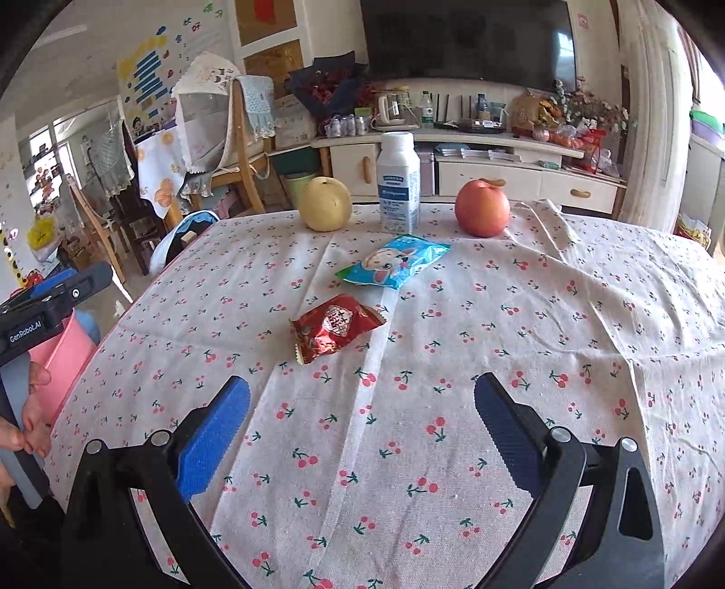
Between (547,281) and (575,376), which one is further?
(547,281)

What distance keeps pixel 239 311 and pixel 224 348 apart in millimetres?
53

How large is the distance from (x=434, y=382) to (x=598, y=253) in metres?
0.315

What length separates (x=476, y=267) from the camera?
11.51 inches

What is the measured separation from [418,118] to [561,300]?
1434 millimetres

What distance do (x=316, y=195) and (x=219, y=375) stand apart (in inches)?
10.29

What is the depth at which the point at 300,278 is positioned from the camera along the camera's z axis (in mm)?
315

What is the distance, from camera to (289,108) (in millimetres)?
1294

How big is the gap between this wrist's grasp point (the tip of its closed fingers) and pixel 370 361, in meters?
0.084

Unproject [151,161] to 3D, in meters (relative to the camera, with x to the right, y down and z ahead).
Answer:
(-1.039, -0.674, 0.934)

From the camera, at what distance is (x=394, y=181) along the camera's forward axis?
0.319 metres

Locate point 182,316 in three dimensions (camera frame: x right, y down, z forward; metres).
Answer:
(-0.222, 0.021, 0.288)

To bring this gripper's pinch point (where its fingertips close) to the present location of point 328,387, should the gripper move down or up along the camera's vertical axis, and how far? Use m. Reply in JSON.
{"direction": "down", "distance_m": 0.029}

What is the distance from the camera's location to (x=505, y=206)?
0.311 m

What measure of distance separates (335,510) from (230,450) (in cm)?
8.7

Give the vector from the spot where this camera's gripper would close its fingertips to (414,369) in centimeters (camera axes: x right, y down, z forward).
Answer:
(3.7, 1.6, 7.6)

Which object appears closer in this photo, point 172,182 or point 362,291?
point 362,291

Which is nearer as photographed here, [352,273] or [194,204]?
[352,273]

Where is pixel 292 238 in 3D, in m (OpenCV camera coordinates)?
(-0.103, -0.088, 0.386)

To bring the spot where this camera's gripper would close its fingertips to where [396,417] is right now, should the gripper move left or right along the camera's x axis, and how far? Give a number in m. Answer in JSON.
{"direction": "right", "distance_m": 0.021}

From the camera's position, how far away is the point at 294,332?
24.8cm

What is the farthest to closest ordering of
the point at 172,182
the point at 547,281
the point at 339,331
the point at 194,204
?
1. the point at 194,204
2. the point at 172,182
3. the point at 547,281
4. the point at 339,331

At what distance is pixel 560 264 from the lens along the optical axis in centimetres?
25.5

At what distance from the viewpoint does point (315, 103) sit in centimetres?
116.9

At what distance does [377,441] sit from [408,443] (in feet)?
0.067

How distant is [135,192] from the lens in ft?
3.299

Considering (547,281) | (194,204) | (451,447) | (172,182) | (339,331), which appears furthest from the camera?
(194,204)
